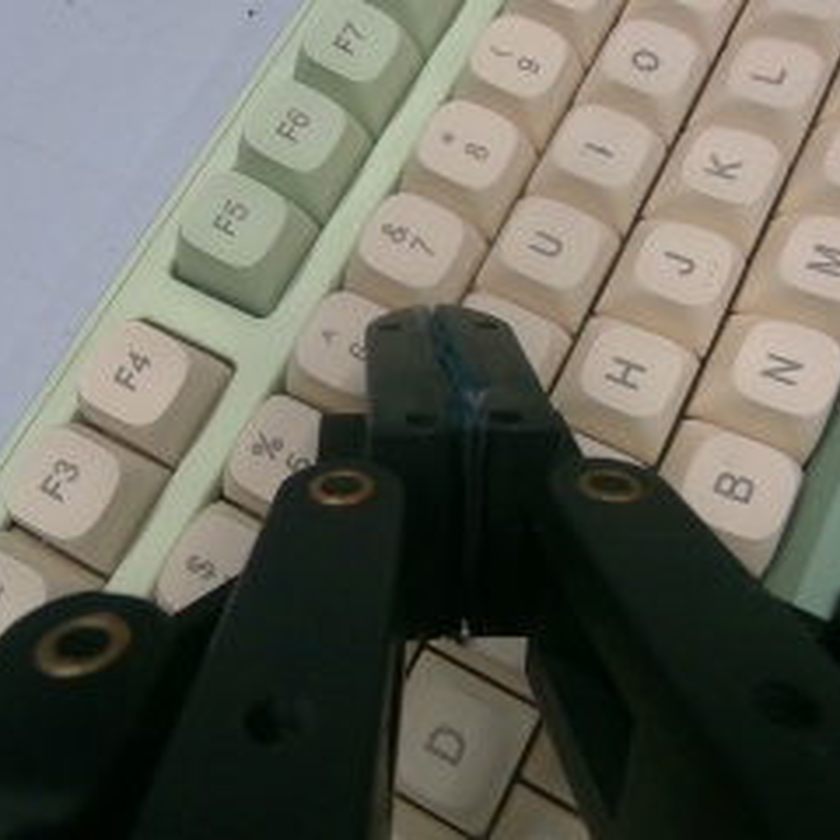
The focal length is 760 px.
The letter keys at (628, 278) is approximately 1.6 centimetres in width.
